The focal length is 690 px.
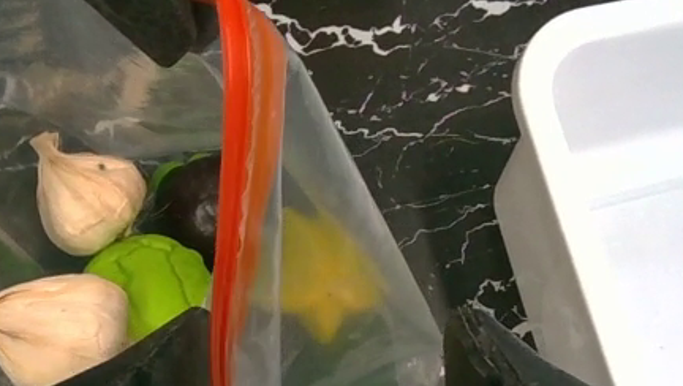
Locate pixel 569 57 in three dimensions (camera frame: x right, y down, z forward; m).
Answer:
(0.101, -0.060, 0.305)

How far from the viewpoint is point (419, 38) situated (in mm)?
468

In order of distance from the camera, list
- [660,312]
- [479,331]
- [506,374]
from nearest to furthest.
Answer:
[506,374], [479,331], [660,312]

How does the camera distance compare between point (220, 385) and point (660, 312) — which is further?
point (660, 312)

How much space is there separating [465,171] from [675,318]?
159mm

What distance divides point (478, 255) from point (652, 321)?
0.11 metres

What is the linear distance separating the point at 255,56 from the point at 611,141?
36.6 centimetres

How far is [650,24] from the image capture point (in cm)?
31.1

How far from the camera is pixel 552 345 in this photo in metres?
0.35

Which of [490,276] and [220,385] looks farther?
[490,276]

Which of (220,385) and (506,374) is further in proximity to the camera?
(220,385)

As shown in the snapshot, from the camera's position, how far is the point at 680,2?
316 millimetres

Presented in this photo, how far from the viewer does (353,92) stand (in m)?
0.45

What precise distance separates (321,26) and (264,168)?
363 mm

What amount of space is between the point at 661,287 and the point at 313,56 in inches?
10.49

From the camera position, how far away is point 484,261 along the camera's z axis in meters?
0.42

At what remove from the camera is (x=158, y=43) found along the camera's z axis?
12.8cm

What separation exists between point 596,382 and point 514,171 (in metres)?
0.13

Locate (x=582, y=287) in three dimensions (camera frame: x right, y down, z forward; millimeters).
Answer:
(95, 37, 266)

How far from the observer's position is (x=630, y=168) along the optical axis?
0.44 meters

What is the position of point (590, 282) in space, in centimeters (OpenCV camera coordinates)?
(9.9, 3.6, 26.7)

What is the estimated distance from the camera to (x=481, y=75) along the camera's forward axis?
1.516 ft

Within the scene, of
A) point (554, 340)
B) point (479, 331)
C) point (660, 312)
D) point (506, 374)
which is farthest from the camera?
point (660, 312)
